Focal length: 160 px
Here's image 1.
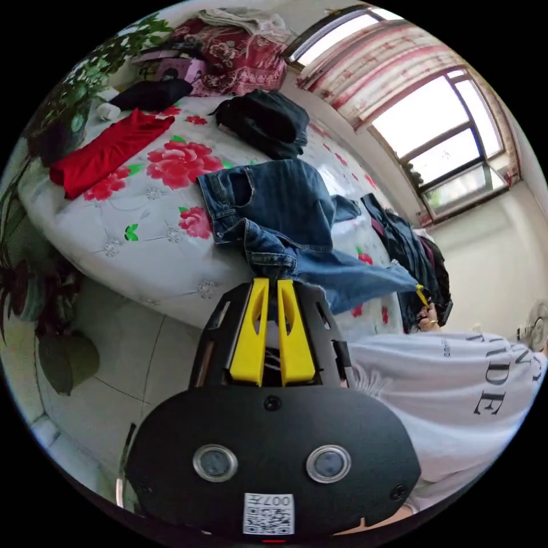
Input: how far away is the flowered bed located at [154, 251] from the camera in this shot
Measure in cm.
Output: 21.3
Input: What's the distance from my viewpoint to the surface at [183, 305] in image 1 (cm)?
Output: 22.7
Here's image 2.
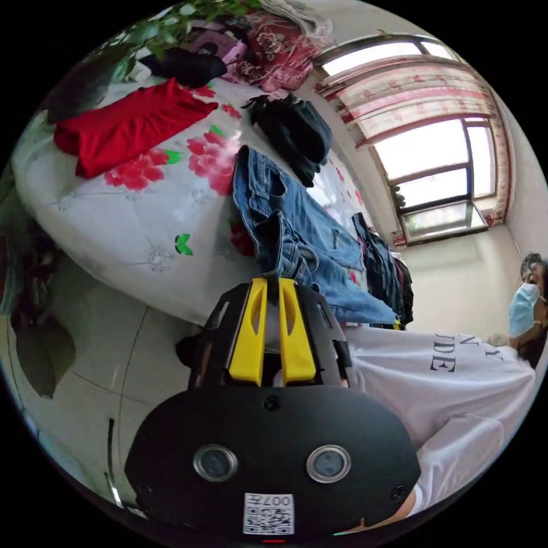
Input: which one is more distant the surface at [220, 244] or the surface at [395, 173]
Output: surface at [395, 173]
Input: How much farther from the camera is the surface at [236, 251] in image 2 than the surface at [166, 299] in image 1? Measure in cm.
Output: 5.7
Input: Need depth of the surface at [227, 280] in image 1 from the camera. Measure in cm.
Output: 26.5
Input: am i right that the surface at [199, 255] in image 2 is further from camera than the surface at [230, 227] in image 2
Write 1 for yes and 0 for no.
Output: 0
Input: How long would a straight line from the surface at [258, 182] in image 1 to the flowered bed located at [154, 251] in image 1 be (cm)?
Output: 23.1
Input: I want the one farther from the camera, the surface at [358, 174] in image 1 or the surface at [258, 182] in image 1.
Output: surface at [358, 174] in image 1
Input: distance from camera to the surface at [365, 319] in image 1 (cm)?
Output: 46.1
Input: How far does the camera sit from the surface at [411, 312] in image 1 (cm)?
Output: 72.3
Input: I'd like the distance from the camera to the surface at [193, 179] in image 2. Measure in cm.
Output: 22.9
